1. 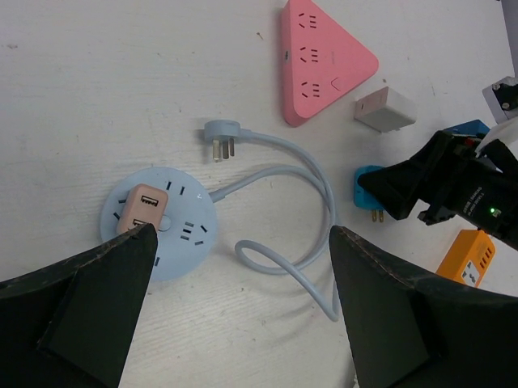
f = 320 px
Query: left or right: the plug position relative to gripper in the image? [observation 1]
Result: left
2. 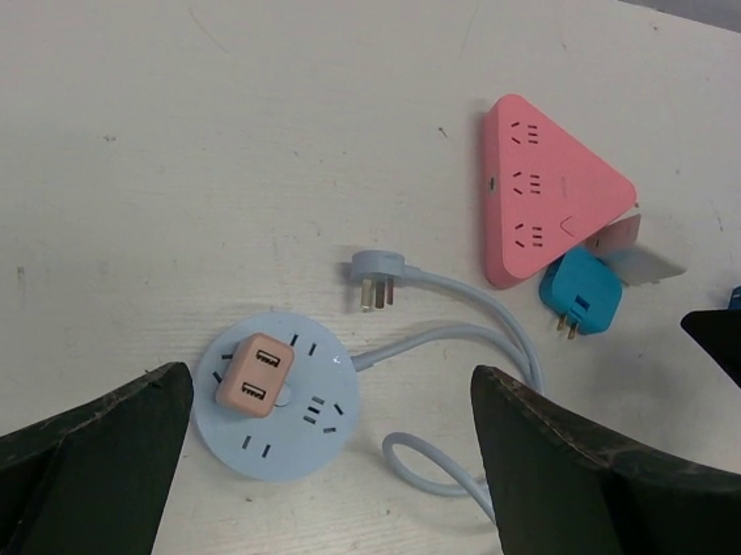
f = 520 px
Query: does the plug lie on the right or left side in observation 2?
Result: right
